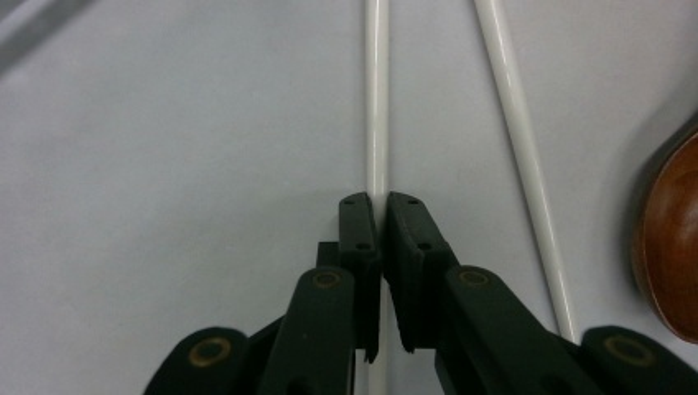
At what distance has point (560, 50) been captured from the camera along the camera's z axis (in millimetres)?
108

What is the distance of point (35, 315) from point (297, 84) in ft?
0.34

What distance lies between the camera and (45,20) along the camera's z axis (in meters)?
0.10

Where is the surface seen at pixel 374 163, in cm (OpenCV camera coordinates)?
(0.8, -1.0, 10.9)

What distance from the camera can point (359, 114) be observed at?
108 mm

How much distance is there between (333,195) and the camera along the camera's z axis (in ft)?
0.36

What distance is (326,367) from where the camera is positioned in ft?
0.16

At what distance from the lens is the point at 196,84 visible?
105 millimetres

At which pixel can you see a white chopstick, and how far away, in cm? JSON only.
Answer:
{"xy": [377, 99], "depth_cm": 10.7}

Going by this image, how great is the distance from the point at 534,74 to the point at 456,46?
2.5 centimetres

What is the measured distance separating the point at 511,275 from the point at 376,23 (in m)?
0.09

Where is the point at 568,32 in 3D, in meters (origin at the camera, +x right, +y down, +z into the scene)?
(0.067, -0.051, 0.108)

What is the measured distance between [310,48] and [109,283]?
93 mm

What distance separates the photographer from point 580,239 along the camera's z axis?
0.11 metres

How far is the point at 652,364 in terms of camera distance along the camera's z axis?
50mm
